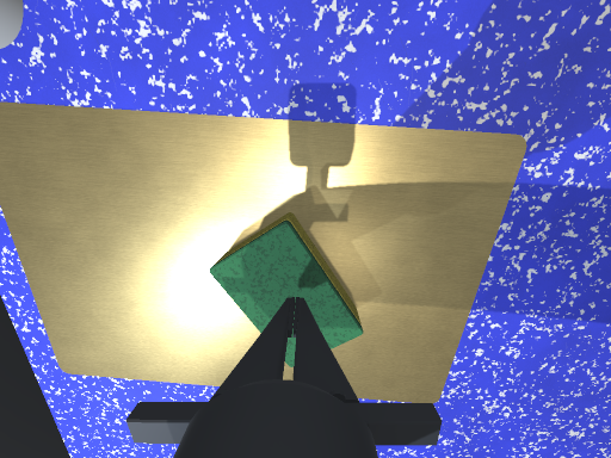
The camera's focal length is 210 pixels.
please estimate depth for pixel 60,149
I need it in centimetres. Just the number.
14.9
Looking at this photo, what's the depth of the sponge at 285,276, in centimetres? Just the number.
13.9
At what distance from the camera does pixel 302,31 appear, in centimetres? Just the number.
12.5
Pixel 434,206 — depth, in centimetres? Just the number.
15.1
